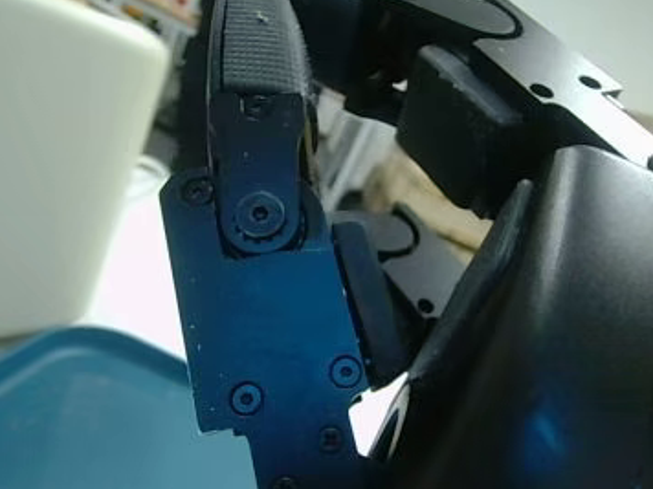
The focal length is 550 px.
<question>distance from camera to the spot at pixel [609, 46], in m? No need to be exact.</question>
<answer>3.20 m</answer>
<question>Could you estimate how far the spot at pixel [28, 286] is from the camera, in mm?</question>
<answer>290 mm</answer>
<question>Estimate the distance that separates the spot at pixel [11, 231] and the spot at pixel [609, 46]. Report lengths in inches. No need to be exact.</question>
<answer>144 in</answer>
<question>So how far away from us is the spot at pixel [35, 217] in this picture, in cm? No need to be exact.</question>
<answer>28 cm</answer>
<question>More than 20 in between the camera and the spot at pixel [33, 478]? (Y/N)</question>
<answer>N</answer>
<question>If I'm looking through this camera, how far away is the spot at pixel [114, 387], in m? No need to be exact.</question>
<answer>0.29 m</answer>
